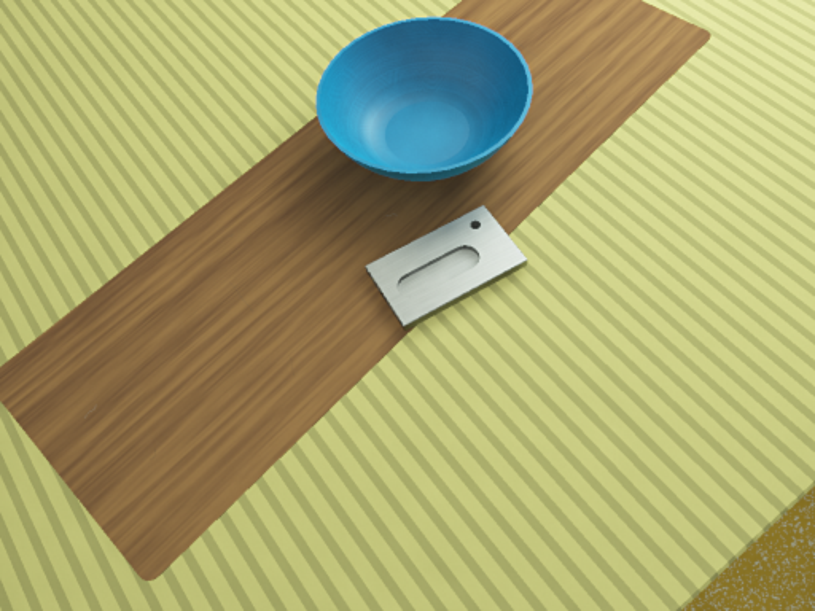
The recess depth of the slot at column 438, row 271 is 0.2 inches.
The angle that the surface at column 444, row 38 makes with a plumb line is 29 deg.
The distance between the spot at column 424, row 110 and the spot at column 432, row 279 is 6.5 inches.
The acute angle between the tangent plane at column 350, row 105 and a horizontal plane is 49 deg.
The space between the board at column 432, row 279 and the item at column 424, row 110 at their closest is 1.1 inches.
